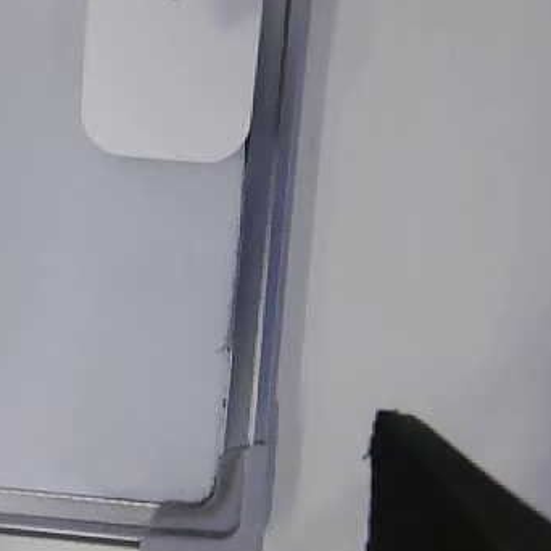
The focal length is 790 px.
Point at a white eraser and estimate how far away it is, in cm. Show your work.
Position in the image: (173, 15)
Edges: (86, 41), (256, 55)
Apparent size = sqrt((256 - 86)^2 + (55 - 41)^2) = 171 px
Physical size ≈ 6.1 cm
Depth = focal length * physical size / apparent size = 790 * 6.1 / 171 = 28.2 cm
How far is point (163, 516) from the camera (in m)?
0.31
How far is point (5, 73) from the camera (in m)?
0.32
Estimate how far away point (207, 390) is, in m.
0.32
